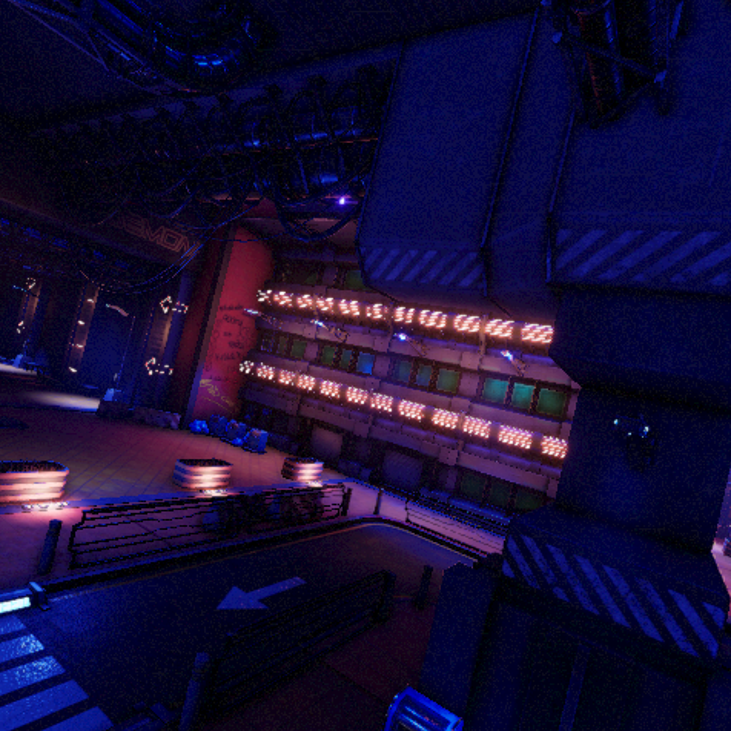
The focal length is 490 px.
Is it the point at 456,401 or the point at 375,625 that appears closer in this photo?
the point at 375,625

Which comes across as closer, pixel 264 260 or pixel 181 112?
pixel 181 112

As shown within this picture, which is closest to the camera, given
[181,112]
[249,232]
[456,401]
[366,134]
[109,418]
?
[366,134]

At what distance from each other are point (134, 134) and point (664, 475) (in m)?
18.5

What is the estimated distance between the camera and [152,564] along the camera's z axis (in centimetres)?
1116

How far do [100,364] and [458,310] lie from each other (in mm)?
24772

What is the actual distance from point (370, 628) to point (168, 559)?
5013mm

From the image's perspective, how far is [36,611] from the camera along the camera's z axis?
8.55 m

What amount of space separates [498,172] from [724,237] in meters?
4.00

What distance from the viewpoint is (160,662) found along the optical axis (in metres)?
8.13

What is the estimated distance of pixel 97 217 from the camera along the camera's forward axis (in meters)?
23.8

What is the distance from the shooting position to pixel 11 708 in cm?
641

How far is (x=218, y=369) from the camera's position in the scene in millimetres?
29704

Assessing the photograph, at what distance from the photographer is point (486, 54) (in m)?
9.75

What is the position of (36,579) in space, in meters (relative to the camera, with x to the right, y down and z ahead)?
(-6.42, 4.17, 9.21)

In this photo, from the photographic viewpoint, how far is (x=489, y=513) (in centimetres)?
2261

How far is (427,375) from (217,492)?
1259 centimetres

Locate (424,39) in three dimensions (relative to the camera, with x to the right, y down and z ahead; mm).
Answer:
(1229, -6958, 10545)

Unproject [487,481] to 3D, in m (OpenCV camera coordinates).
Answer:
(5.61, 5.40, 23.28)

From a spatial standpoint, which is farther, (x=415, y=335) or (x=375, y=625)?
(x=415, y=335)

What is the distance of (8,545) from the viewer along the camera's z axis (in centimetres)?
1017

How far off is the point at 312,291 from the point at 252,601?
21154 mm

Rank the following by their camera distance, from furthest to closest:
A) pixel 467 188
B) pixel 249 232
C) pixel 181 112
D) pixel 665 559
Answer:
pixel 249 232 → pixel 181 112 → pixel 467 188 → pixel 665 559
